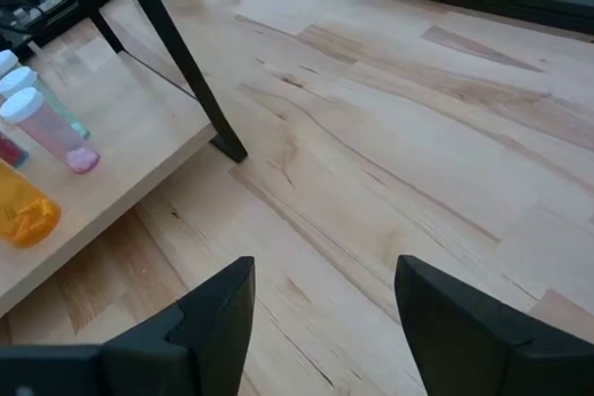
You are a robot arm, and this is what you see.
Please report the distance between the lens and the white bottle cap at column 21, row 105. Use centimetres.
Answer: About 23.6 cm.
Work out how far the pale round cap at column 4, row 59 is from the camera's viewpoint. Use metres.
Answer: 0.294 m or so.
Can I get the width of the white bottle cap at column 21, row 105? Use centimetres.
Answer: Best guess: 2.6 cm.
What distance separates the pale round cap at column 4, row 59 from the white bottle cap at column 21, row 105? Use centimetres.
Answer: My estimate is 9.6 cm.
